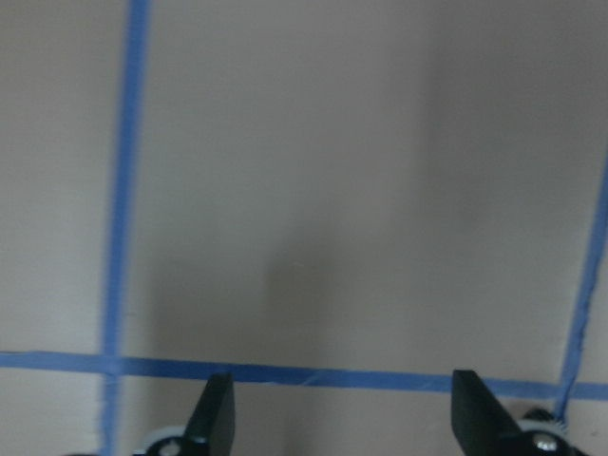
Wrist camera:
How much distance separates the camera from the point at <587, 414>?
=> 24.4 centimeters or so.
Kindly provide the distance between the point at <263, 364> and the point at <471, 101>.
=> Around 17.0 centimeters.
Any idea how far the point at <194, 239> is from the point at <451, 77>?
=> roughly 15.0 centimeters
Can you tell how far the point at <41, 370> is from the camera?
=> Somewhere near 22.5 centimeters.
Please report the distance between the lens and the point at <451, 77>.
=> It's about 21.6 centimeters away.
Where along the depth axis is the point at <194, 239>, counting from the camera?
=> Maybe 22.0 centimeters.
